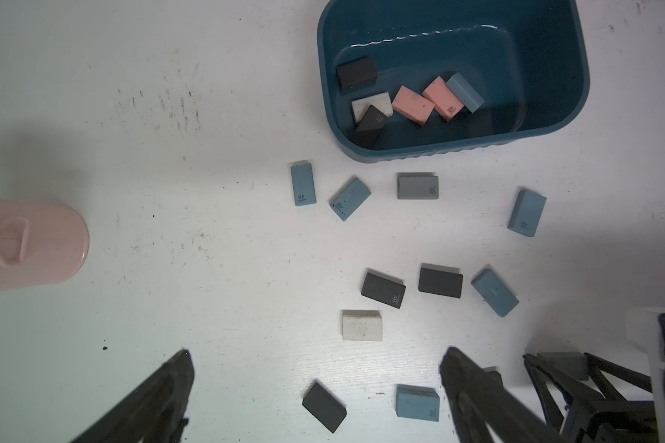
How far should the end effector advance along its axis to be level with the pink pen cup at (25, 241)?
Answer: 14.6 cm
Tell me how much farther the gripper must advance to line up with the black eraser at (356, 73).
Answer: 27.3 cm
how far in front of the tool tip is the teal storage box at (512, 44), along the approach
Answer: 28.5 cm
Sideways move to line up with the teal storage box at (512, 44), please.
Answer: right by 22.7 cm
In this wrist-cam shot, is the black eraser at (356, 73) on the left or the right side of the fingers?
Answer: right
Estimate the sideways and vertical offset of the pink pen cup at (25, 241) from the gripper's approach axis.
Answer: left by 28.3 cm and down by 3.8 cm
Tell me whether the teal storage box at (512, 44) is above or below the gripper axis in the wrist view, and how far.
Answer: up by 12.8 cm
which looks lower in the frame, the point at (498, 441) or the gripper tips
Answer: the point at (498, 441)
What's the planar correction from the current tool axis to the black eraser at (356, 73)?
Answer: right by 4.4 cm and up by 9.9 cm
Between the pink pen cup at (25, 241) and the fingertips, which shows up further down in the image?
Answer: the fingertips
